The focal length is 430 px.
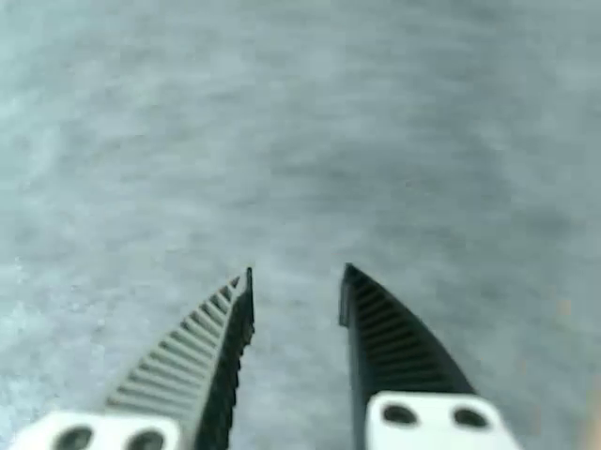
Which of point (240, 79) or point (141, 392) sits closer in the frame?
point (141, 392)

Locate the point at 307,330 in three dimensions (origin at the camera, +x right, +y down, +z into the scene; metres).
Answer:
(0.006, 0.042, 0.165)

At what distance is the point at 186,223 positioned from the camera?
153 mm

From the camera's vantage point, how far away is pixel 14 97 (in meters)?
0.146

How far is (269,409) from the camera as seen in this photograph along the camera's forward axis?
0.175 meters

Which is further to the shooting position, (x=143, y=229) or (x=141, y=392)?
(x=143, y=229)

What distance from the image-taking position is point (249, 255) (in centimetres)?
15.6

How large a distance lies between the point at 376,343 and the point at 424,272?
78 mm

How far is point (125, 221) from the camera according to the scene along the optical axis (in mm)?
155

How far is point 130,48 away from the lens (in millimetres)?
144

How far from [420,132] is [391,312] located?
80 millimetres

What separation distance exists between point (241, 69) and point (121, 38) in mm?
41

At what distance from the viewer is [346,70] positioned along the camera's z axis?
150 mm

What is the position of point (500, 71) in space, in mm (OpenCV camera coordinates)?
(77, -55, 157)

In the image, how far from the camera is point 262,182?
0.497ft

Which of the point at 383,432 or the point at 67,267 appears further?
the point at 67,267

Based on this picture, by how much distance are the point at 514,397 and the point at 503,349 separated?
2.3 cm

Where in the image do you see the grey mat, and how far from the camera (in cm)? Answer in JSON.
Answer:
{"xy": [300, 112], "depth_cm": 15.0}
